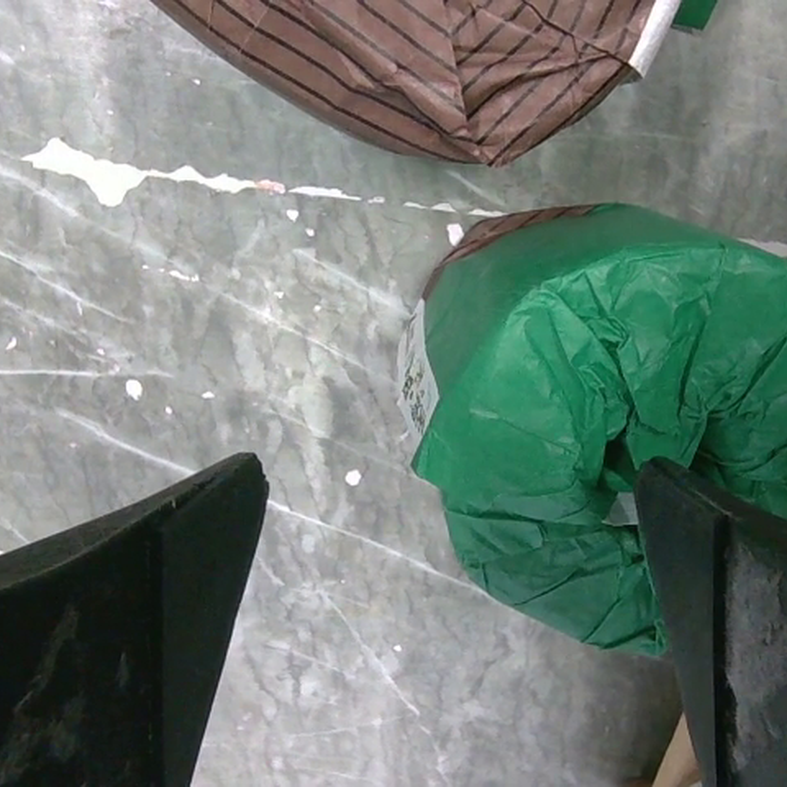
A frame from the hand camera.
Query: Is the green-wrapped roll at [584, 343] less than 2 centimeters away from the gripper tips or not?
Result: nope
